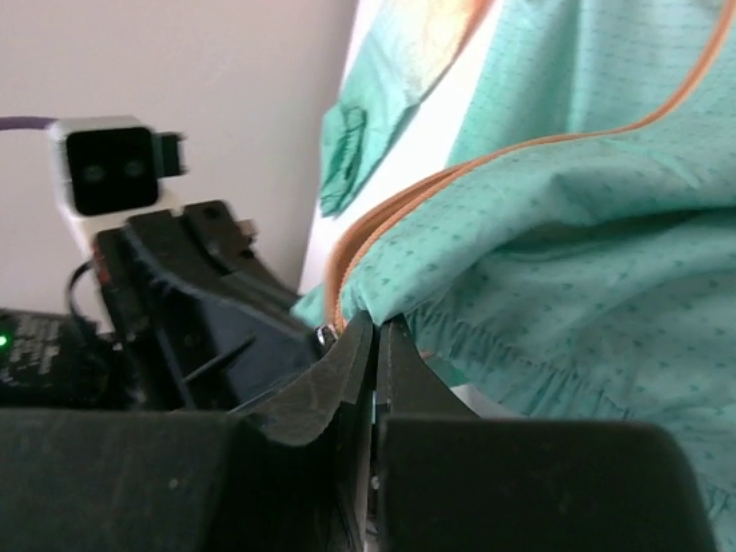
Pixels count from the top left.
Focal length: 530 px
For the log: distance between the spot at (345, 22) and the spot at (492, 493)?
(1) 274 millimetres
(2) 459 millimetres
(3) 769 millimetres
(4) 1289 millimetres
(3)
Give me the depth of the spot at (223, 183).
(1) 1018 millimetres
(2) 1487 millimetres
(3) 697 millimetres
(3)
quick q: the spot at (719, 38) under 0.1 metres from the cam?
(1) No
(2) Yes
(1)
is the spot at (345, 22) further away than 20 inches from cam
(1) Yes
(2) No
(1)
